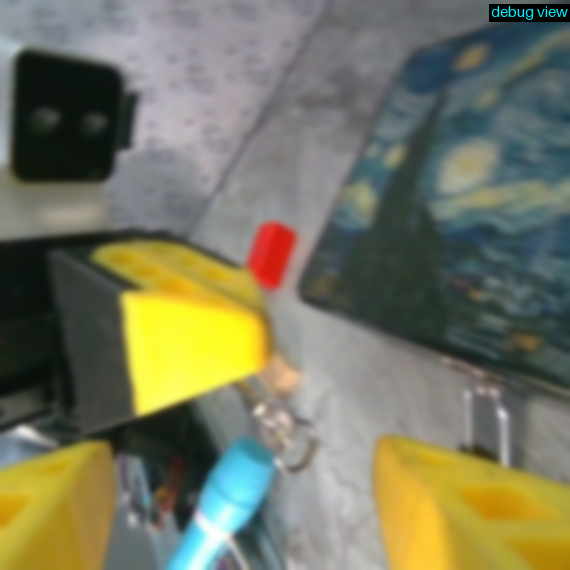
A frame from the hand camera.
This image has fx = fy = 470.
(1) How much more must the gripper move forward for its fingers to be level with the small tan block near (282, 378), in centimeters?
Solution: 24.2
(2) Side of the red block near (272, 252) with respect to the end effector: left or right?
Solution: right
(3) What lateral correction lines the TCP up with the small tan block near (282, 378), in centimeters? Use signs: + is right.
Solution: 3.5
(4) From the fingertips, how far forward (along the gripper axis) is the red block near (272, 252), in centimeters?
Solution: 35.8
